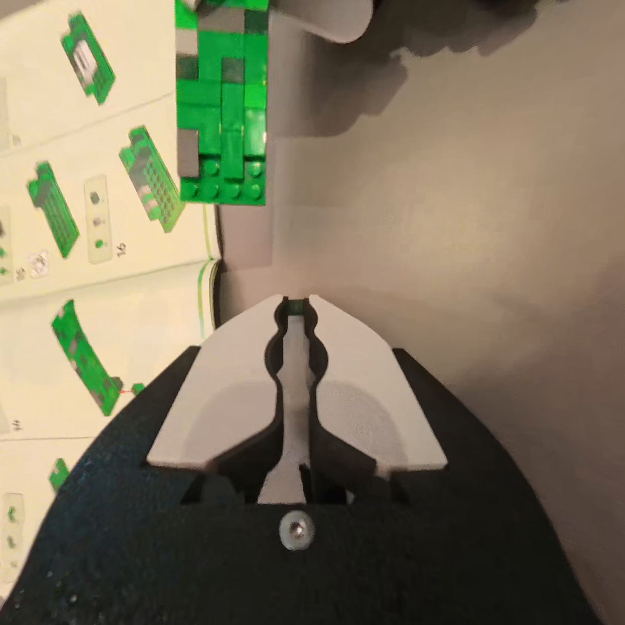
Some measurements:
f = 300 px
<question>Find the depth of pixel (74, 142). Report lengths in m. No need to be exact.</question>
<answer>0.19 metres</answer>
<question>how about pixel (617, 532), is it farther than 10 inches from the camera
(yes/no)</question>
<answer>no</answer>
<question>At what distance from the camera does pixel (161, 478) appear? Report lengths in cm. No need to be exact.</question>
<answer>6 centimetres</answer>
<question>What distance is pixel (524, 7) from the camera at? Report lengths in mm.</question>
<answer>144 millimetres</answer>
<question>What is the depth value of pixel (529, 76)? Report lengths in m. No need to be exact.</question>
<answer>0.14 metres</answer>
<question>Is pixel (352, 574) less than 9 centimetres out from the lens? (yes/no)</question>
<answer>yes</answer>
